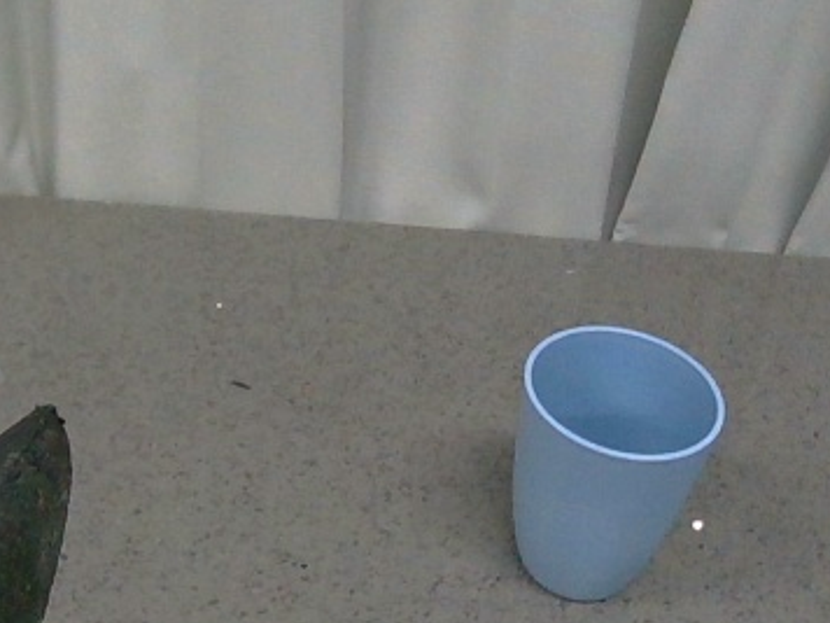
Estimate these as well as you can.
The blue cup sideways from the fingers: how far? Answer in a sentence.
Answer: Lining my fingers up with the blue cup takes a sideways move of 10.7 cm to the right.
How far past the fingertips, in the pointing direction, is the blue cup? Answer in a sentence.
Answer: For the fingertips to be even with the blue cup, the arm must advance 25.2 cm.
